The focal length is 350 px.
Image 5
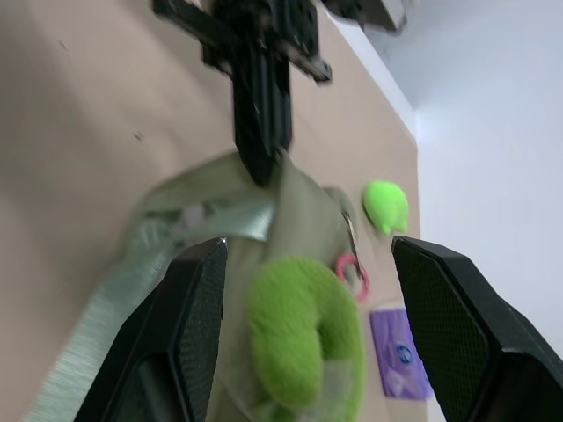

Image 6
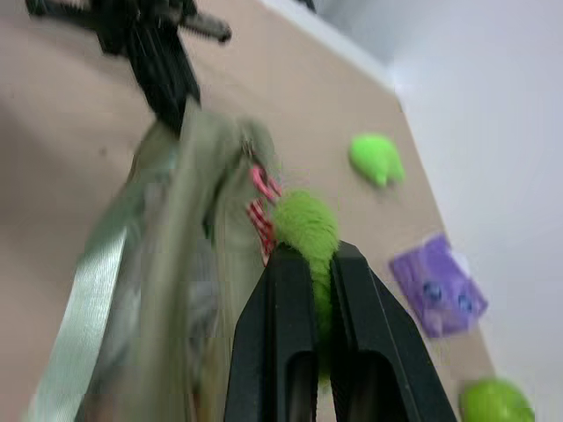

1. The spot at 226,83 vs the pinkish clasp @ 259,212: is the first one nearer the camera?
no
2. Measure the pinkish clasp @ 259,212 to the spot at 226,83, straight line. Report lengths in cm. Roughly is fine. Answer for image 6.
37
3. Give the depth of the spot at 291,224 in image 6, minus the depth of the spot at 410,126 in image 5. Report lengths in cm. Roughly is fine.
-74
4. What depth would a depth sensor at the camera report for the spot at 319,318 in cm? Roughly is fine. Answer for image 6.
7
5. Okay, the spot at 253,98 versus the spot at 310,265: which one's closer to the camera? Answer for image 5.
spot at 310,265
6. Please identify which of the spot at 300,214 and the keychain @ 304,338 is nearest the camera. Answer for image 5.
keychain @ 304,338
